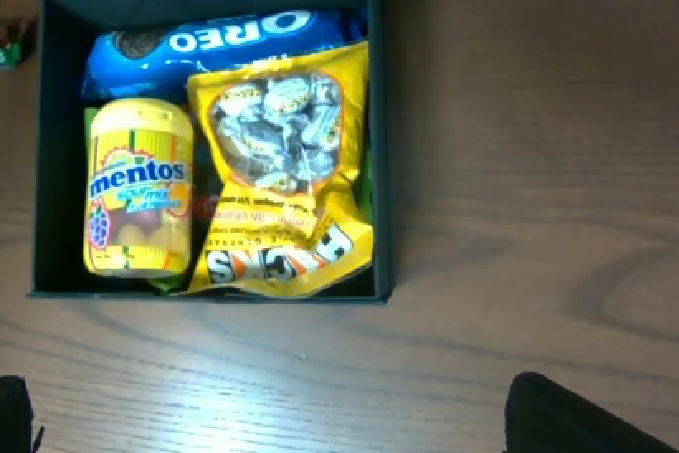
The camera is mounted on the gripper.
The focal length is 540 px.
I'm aiming for the blue Oreo packet at x=142, y=63: left or right from here?
left
Would the jaws have to travel up or down in the wrist-cam image to be aimed directly at the blue Oreo packet at x=142, y=63?
up
What lateral and vertical jog brings the TCP onto the line toward the yellow snack packet at x=278, y=109?
right: 0.3 inches, up: 0.2 inches
After going 30 inches forward, am I still short of the blue Oreo packet at x=142, y=63? Write 1 for yes and 0 for no.
0
